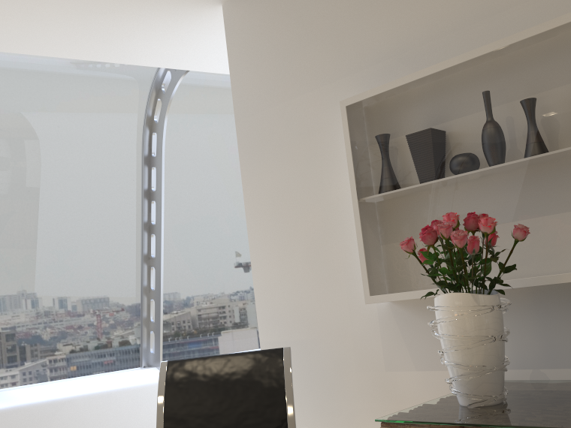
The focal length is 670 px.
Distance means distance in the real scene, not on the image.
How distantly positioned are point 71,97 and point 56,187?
0.74 metres

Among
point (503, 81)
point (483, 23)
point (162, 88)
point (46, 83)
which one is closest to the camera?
point (503, 81)

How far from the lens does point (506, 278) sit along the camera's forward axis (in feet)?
8.08

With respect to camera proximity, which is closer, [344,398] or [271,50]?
[344,398]

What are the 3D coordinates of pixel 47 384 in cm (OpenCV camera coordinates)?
(-195, 140, 543)

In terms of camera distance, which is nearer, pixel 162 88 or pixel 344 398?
pixel 344 398

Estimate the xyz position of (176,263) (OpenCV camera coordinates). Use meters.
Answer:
(-1.01, 0.46, 6.18)

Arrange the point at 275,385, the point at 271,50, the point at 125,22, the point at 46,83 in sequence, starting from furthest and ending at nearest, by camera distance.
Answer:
the point at 46,83, the point at 125,22, the point at 271,50, the point at 275,385

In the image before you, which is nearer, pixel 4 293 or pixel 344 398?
pixel 344 398

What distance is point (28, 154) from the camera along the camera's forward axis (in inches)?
212

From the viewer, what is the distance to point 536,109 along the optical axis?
2398 mm

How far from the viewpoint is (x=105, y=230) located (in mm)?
5784

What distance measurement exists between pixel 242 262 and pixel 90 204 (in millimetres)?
1608

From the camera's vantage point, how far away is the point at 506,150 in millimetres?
2475

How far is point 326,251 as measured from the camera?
10.8 ft

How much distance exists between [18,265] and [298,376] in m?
3.04

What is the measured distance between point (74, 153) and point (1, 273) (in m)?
1.13

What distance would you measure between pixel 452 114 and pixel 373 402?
137cm

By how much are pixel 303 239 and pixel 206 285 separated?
3129mm

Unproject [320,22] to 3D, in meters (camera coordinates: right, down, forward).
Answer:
(0.17, -0.95, 3.36)

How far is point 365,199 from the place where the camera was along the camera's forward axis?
293 cm

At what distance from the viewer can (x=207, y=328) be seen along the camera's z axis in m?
6.43

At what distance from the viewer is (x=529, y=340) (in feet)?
8.42
